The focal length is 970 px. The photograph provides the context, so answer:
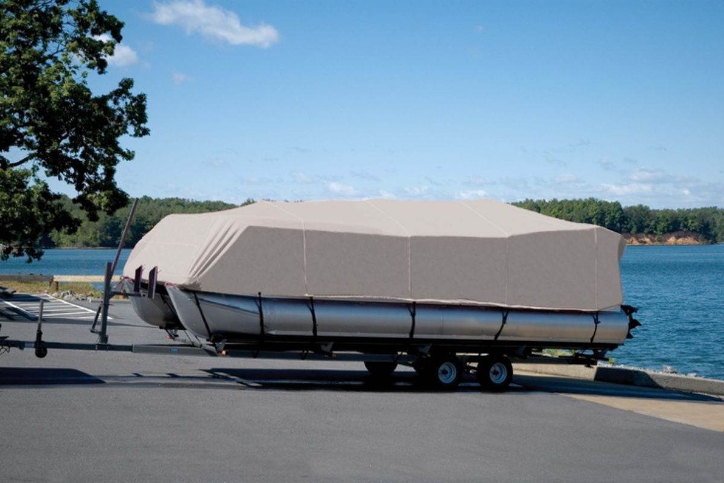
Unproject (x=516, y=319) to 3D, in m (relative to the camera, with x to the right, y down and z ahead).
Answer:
(3.07, 1.54, 19.31)

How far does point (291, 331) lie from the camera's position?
17.8m

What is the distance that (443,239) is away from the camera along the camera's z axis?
19.1 metres

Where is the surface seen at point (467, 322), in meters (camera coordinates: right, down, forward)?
(2.06, 1.58, 18.88)

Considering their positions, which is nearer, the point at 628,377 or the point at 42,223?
the point at 628,377

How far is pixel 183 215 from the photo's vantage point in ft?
64.1

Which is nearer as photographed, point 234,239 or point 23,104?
point 234,239

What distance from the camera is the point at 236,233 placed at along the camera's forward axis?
17.8m

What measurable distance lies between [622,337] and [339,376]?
19.8 feet

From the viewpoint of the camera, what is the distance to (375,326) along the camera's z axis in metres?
18.2

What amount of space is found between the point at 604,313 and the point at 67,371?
10.9 metres

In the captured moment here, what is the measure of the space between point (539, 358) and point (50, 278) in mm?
36851

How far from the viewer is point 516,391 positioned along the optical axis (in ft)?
64.4

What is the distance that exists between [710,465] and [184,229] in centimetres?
1046

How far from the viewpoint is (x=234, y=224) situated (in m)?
17.9

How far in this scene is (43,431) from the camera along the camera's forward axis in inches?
499

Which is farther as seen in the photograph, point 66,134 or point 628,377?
point 66,134

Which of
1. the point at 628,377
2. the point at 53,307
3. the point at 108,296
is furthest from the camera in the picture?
the point at 53,307

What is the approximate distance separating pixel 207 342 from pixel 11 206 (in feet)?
84.2

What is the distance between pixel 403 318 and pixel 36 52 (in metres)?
30.2

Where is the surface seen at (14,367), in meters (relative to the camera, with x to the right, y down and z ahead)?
(-6.83, 2.47, 19.06)

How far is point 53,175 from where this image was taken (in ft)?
147

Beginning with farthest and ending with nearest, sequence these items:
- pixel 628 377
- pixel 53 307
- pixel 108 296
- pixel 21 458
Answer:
1. pixel 53 307
2. pixel 628 377
3. pixel 108 296
4. pixel 21 458
